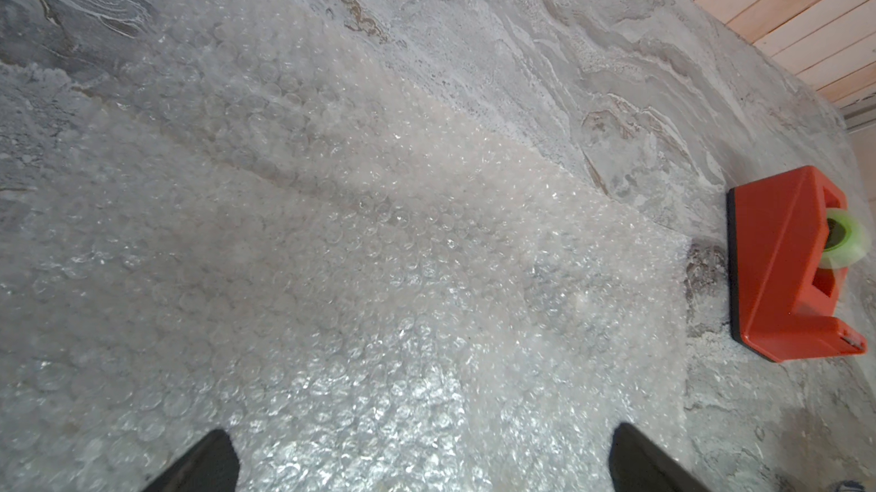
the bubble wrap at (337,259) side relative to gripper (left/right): left
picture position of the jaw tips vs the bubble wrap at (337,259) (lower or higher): lower
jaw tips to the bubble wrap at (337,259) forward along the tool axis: 11 cm
